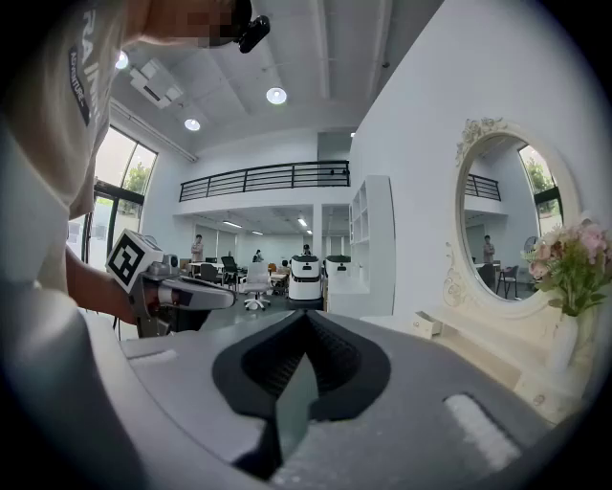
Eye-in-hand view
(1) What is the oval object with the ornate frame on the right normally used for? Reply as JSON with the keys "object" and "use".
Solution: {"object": "mirror", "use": "looking at your reflection"}
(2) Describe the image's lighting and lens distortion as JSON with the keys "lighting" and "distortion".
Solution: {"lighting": "bright indoor light from ceiling lamps and windows", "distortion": "strong fisheye curving with dark corners"}
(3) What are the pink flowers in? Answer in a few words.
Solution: A white vase
(4) Determine the distance from the spot located at (427, 325) to the spot at (264, 282).
Solution: approx. 270 centimetres
(5) Which is nearer to the camera, would you say: the spot at (252, 129) or the spot located at (427, 325)?
Solution: the spot located at (427, 325)
